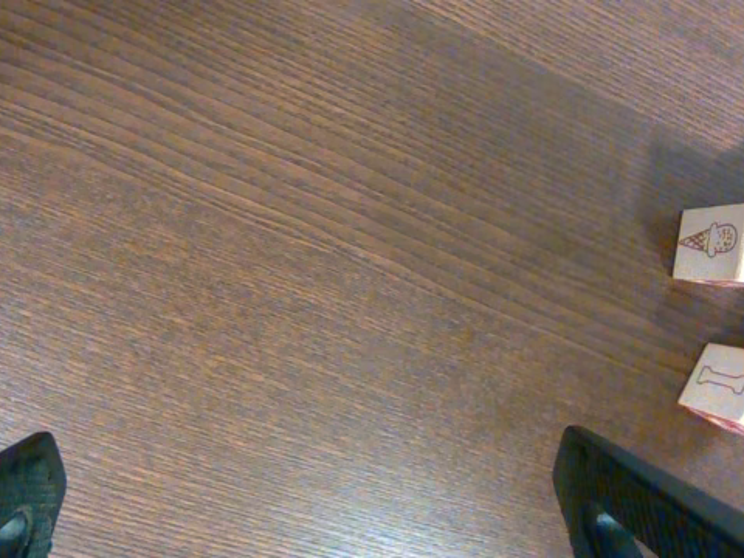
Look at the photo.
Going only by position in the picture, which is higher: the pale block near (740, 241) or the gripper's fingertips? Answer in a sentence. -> The pale block near (740, 241) is higher in the picture.
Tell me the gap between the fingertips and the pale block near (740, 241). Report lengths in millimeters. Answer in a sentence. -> Measured from the fingertips, the pale block near (740, 241) is 196 mm away.
